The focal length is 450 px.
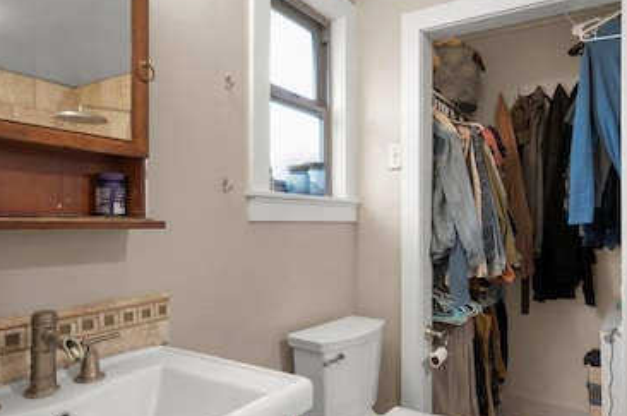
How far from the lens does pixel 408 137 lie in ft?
6.14

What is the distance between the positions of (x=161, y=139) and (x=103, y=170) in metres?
0.18

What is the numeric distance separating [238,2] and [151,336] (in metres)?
1.07

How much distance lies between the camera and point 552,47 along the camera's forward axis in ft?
7.83

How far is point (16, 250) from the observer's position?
106 cm

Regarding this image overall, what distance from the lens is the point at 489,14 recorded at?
170 centimetres

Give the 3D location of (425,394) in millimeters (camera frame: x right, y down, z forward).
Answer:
(494, 814, 1849)

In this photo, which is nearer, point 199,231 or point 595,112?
point 199,231

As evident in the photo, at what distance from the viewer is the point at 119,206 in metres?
1.17

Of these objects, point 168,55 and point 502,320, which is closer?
point 168,55

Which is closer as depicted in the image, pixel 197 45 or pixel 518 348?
pixel 197 45

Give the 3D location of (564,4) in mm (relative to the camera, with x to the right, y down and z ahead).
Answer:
(915, -735, 1572)

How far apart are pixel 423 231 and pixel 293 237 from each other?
556 mm

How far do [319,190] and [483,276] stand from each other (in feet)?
2.78

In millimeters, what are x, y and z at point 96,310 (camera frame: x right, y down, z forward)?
(-506, 252, 1151)

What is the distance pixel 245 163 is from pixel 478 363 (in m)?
1.63

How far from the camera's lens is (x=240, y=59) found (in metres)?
1.56

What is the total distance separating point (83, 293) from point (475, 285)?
1.76 metres

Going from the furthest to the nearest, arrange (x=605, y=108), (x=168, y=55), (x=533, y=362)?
1. (x=533, y=362)
2. (x=605, y=108)
3. (x=168, y=55)

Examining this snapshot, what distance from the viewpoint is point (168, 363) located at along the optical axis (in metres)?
1.12

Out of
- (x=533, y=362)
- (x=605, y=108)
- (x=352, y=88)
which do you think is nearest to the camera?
(x=605, y=108)

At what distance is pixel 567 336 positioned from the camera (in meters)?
2.30

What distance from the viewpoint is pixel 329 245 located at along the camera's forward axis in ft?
6.17
